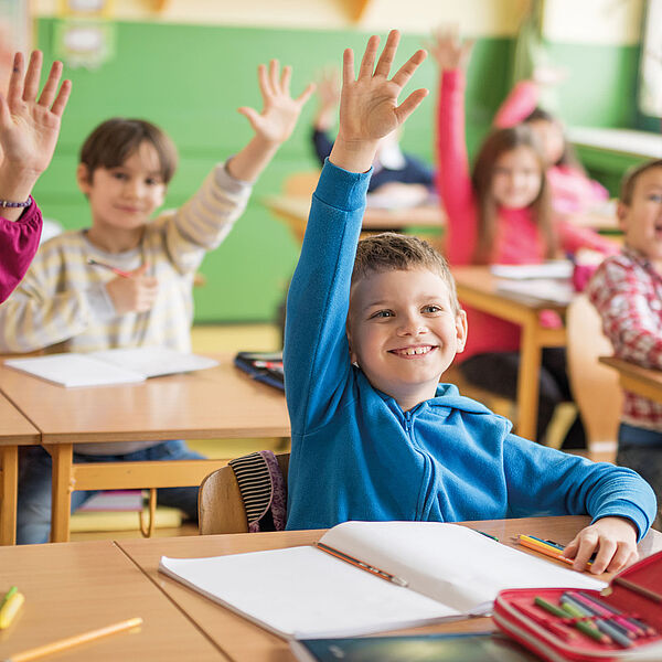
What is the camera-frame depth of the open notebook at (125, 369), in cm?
290.0
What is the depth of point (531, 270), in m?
3.793
